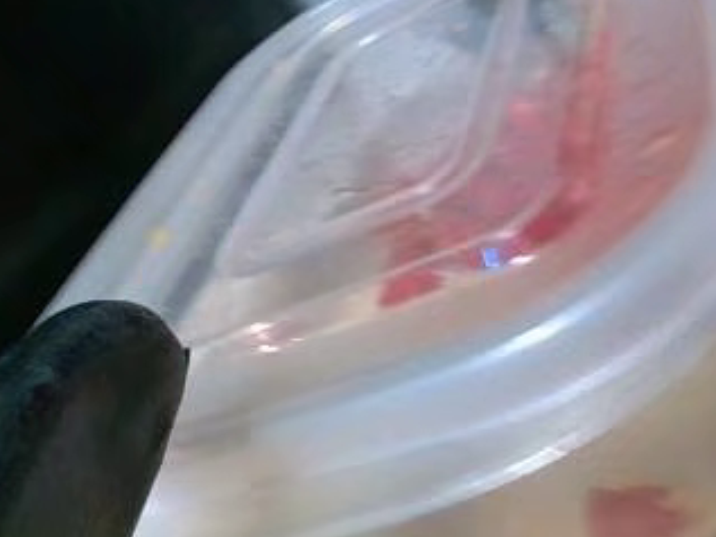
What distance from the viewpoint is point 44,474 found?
7.0cm

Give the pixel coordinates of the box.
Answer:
(511, 238)

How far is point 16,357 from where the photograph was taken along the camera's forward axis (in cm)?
8.1

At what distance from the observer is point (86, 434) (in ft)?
0.26

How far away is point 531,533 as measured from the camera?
14.4cm

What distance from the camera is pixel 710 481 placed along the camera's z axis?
0.13 meters
